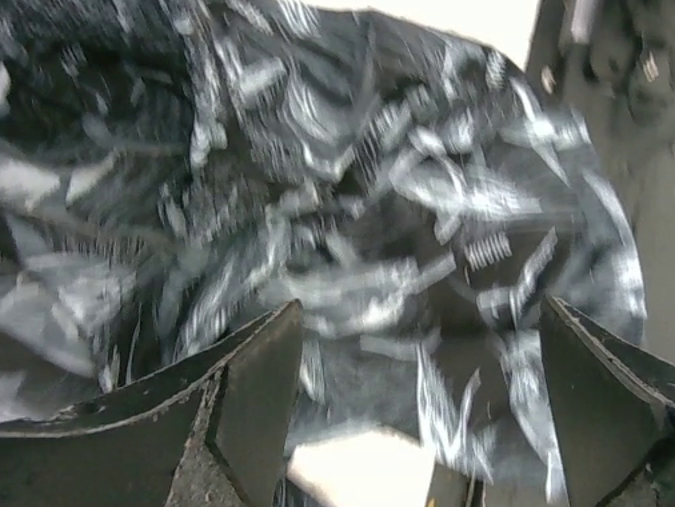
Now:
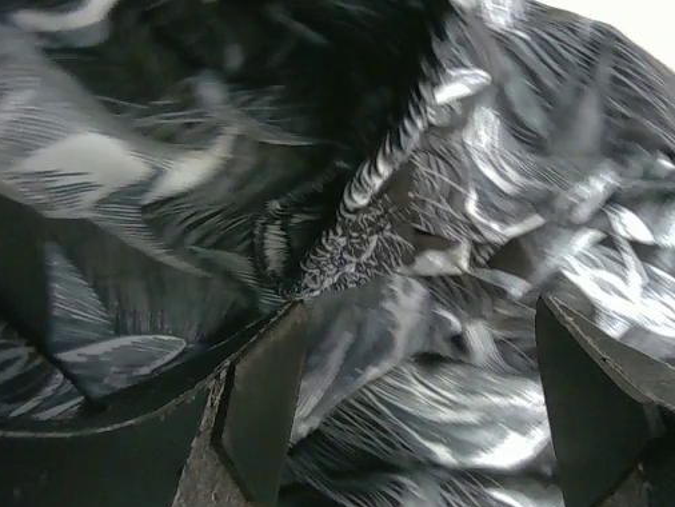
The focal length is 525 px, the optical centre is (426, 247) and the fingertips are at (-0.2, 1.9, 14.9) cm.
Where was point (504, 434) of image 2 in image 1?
[362, 302]
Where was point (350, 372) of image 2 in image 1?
[242, 283]
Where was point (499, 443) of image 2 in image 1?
[363, 311]
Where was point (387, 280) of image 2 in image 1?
[260, 219]
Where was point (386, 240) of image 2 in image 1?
[245, 192]
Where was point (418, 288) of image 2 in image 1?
[281, 220]
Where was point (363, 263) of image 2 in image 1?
[234, 209]
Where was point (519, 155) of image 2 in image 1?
[334, 113]
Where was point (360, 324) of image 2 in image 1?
[244, 253]
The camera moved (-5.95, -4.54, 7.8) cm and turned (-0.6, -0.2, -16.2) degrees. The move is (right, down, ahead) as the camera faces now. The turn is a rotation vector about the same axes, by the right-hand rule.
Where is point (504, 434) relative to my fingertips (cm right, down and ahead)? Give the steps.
Same point in image 1: (362, 302)
Lens distortion: small
With the camera's turn undone = (362, 302) rotated by (0.6, 0.2, 16.2) degrees = (352, 277)
Shift in y = 277 - 434 = -157 px
Pixels from centre = 277 - 247 = 30 px
Depth = (focal length * move down - pixels from centre * move ahead) / shift = (525 * (-4.54) - 30 * 7.8) / (-157) = (-2383.5 - 234) / (-157) = -2617.5 / (-157) = 16.7 cm
Right of the camera = (x - centre x) * depth / focal length = (504 - 426) * 16.7 / 525 = 2.5 cm
Down from the camera = (y - centre y) * depth / focal length = (434 - 247) * 16.7 / 525 = 5.9 cm
From the fingertips = (right, down, depth) - fingertips = (2.5, 5.9, 16.7) - (-0.2, 1.9, 14.9) = (2.7, 4.0, 1.8) cm
Would the fingertips close on that exact spot? no
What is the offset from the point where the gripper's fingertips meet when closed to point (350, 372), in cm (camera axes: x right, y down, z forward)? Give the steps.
Same point in image 1: (242, 283)
Lens distortion: small
With the camera's turn undone = (242, 283) rotated by (0.6, 0.2, 16.2) degrees = (242, 225)
Shift in y = 225 - 372 = -147 px
Pixels from centre = 225 - 247 = -22 px
Depth = (focal length * move down - pixels from centre * move ahead) / shift = (525 * (-4.54) - (-22) * 7.8) / (-147) = (-2383.5 - (-171.6)) / (-147) = -2211.9 / (-147) = 15.0 cm
Right of the camera = (x - centre x) * depth / focal length = (350 - 426) * 15.0 / 525 = -2.2 cm
Down from the camera = (y - centre y) * depth / focal length = (372 - 247) * 15.0 / 525 = 3.6 cm
From the fingertips = (right, down, depth) - fingertips = (-2.2, 3.6, 15.0) - (-0.2, 1.9, 14.9) = (-2.0, 1.7, 0.1) cm
Would the fingertips close on that exact spot? maybe
